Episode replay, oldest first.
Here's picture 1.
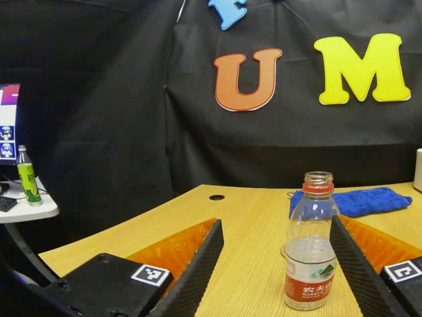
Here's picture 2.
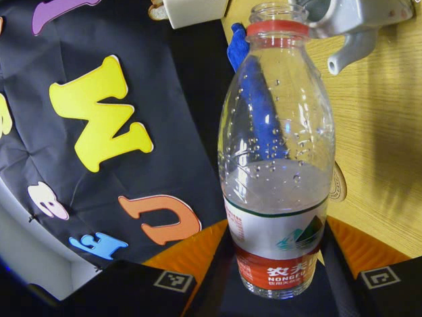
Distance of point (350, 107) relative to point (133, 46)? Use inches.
25.0 inches.
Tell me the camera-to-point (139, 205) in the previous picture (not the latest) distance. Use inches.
35.4 inches.
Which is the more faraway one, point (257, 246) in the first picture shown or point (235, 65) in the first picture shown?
Point (235, 65) in the first picture shown.
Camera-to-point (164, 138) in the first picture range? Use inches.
38.8 inches.
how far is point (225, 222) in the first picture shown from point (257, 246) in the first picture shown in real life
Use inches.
5.7 inches.
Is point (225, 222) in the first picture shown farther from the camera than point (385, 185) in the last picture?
Yes.
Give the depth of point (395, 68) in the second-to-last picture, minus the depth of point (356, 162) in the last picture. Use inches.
10.6 inches.
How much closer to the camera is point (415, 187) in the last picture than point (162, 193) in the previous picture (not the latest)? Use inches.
33.8 inches.
